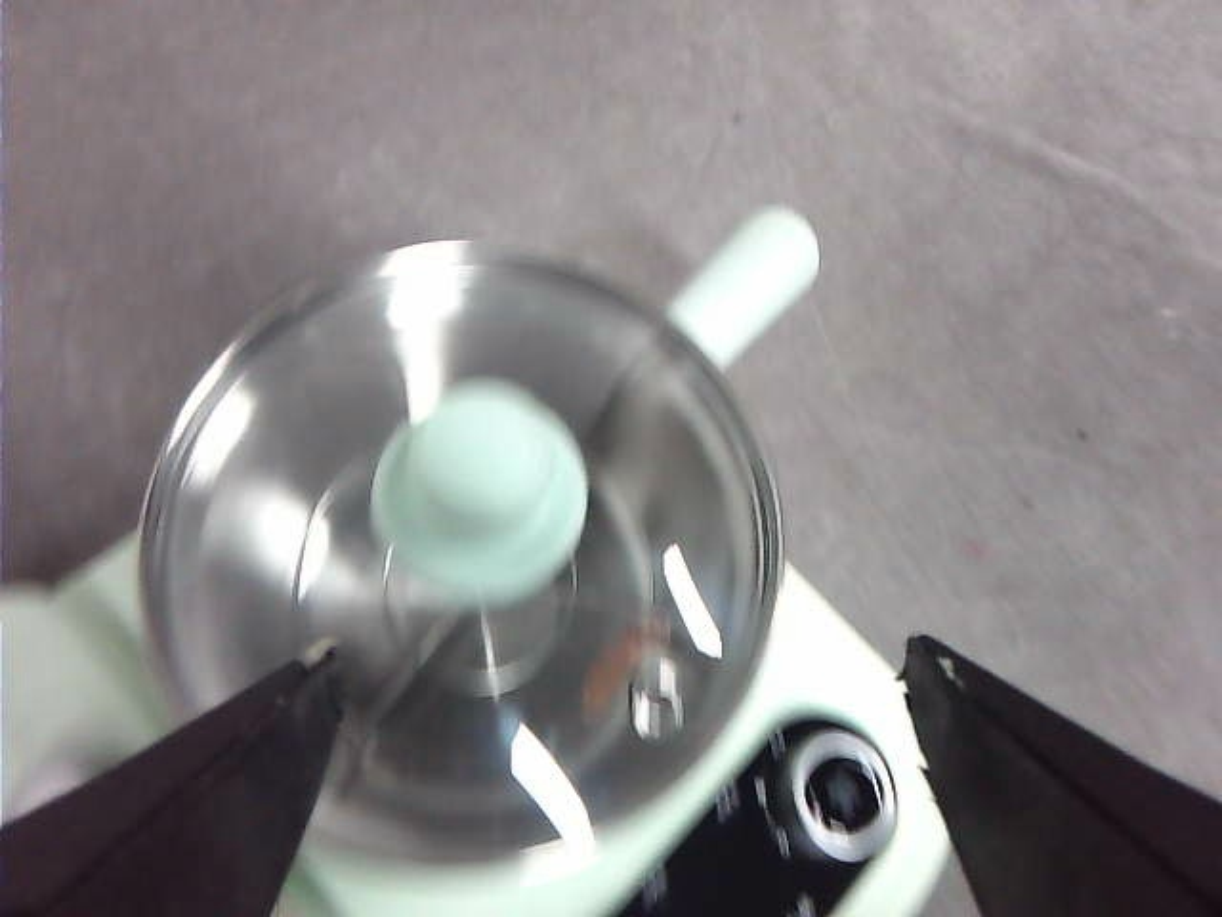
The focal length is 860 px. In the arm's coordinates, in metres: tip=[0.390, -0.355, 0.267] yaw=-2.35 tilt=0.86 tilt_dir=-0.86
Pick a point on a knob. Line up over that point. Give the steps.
Knob: pixel (480, 488)
Going straight down, the gripper lands at: (588, 779)
Error right in the picture ≈ -0.027 m
Error up in the picture ≈ 0.048 m
Picture right, in the arm's axes = (cos(yaw), sin(yaw)) = (cos(-2.35), sin(-2.35)) = (-0.703, -0.711)
Picture up, in the arm's axes = (-sin(yaw), cos(yaw)) = (0.711, -0.703)
Move = error right * picture right + error up * picture up = -0.027 * (-0.703, -0.711) + 0.048 * (0.711, -0.703) = (0.053, -0.015) m
Goal = tip + move = (0.390, -0.355) + (0.053, -0.015) = (0.443, -0.370) m
Distance to move = sqrt(0.053^2 + (-0.015)^2) = 0.055 m
Lined up already (within 0.02 m)? 0.055 >= 0.02, so no
